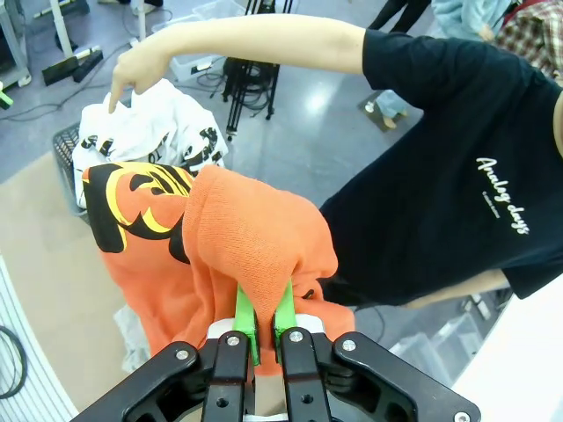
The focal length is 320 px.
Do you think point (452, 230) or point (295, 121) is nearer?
point (452, 230)

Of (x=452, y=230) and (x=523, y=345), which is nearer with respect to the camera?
(x=452, y=230)

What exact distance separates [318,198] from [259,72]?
99.4 cm

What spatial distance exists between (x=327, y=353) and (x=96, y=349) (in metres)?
0.638

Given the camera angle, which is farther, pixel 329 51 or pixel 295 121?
pixel 295 121

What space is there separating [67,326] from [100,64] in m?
1.949

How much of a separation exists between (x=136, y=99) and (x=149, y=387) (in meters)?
0.687

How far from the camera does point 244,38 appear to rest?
1.270 ft

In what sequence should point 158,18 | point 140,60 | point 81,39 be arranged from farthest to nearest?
1. point 158,18
2. point 81,39
3. point 140,60

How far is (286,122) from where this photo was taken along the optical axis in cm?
195.7

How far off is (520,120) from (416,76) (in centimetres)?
16.4

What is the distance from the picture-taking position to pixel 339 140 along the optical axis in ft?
6.594

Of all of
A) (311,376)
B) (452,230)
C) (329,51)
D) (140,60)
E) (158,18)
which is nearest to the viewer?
(311,376)

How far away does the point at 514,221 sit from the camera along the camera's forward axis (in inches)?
14.77

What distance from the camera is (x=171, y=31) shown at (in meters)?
0.368

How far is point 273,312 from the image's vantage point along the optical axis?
4.77 inches

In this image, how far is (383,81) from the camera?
0.427 metres

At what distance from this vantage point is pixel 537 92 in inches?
12.16

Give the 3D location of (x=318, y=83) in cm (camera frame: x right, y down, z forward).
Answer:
(26.0, -99.1, 215.6)

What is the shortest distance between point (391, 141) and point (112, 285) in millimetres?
2020

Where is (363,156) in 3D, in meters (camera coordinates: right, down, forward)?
(0.533, -0.420, 2.015)

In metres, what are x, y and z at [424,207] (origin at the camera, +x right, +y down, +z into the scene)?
(0.240, -0.023, 0.504)

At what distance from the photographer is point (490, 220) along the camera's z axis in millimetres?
407
